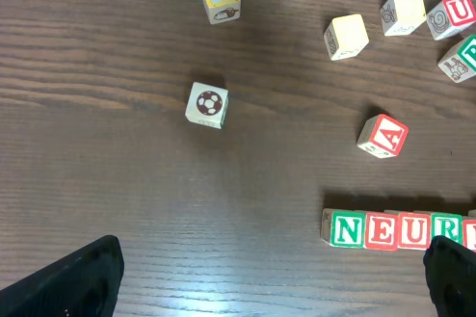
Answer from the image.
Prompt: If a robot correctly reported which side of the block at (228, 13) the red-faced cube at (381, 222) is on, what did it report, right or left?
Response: right

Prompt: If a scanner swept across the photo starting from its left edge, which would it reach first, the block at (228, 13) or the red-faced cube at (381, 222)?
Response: the block

